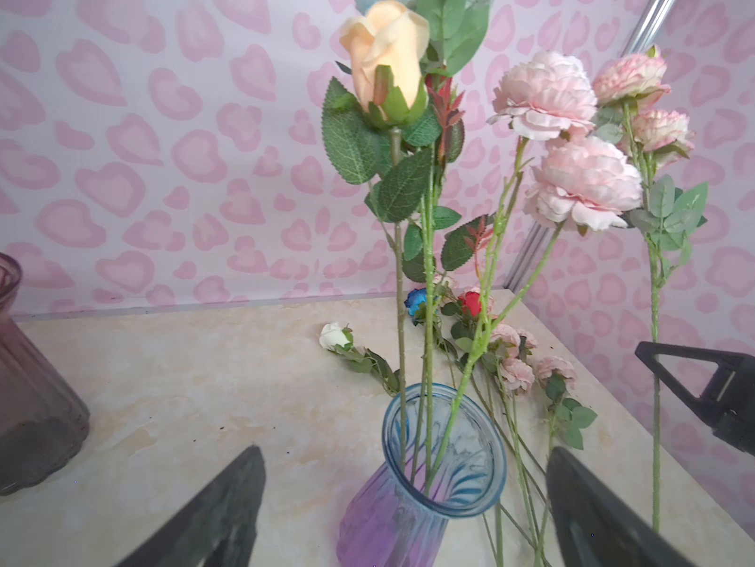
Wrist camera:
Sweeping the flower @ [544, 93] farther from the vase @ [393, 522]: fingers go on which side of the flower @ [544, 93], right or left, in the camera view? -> Left.
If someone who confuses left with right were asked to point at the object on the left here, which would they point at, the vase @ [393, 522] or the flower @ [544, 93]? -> The flower.
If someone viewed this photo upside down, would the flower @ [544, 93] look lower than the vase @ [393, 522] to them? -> Yes.
